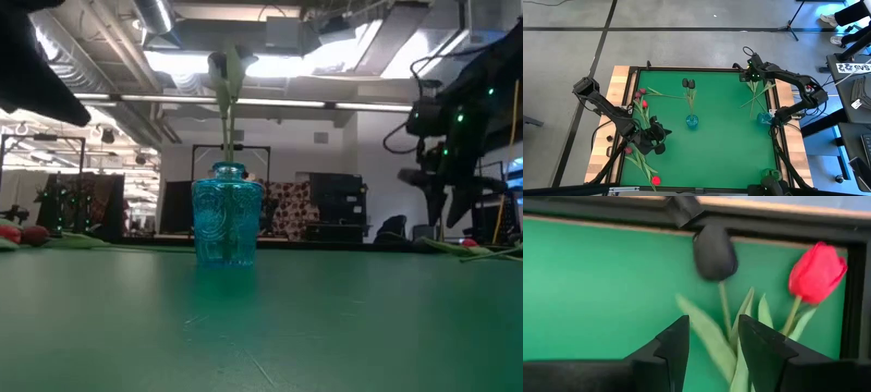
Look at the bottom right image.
Hey, how wide's the red tulip @ (816, 272)?
(a) 3.1 cm
(b) 4.7 cm
b
